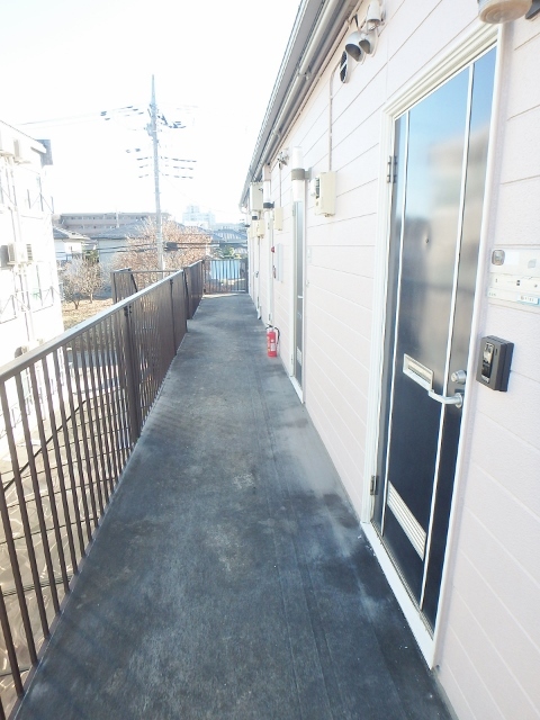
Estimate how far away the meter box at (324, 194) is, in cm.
281.5
